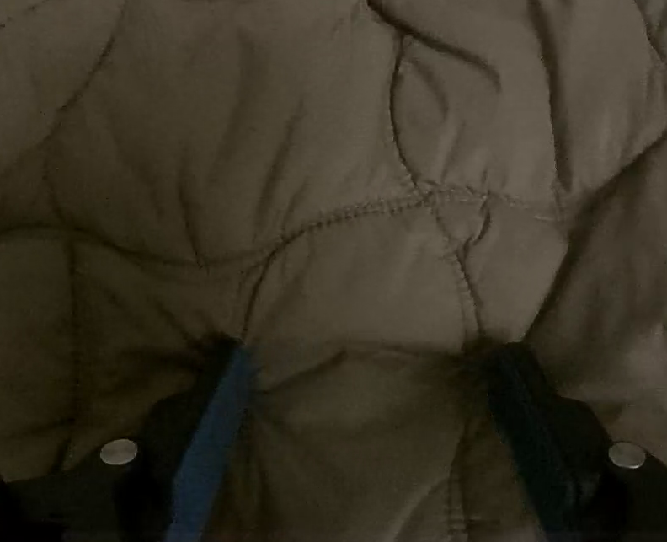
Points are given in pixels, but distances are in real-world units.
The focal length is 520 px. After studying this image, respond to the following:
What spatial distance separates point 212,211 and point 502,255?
0.07 metres

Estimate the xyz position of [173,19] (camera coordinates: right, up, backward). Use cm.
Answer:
(-5.3, 7.9, -14.7)

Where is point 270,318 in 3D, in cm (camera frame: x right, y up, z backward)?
(-1.4, -1.0, -11.3)

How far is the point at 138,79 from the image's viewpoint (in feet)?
0.43

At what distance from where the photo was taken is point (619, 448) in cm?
7.2

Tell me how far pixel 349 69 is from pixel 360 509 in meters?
0.11

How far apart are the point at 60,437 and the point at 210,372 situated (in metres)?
0.05

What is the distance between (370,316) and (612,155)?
75 millimetres

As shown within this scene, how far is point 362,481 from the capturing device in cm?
10.1

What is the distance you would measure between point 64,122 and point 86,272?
1.80 inches

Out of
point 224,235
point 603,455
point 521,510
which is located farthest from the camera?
point 224,235

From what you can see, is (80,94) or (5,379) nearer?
(5,379)

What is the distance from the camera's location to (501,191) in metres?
0.12

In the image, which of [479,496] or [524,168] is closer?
[479,496]

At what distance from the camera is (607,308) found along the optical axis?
0.346 ft

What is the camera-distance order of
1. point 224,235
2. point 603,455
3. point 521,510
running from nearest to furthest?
1. point 603,455
2. point 521,510
3. point 224,235

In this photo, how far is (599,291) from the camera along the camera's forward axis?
0.11 meters

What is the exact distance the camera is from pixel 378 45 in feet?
0.46

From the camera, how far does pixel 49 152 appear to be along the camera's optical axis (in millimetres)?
127

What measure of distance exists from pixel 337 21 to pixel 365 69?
24mm

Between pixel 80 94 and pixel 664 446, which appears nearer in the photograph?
pixel 664 446

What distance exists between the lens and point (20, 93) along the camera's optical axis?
13.5cm

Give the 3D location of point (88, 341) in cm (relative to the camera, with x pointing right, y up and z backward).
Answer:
(-5.9, -1.8, -11.4)
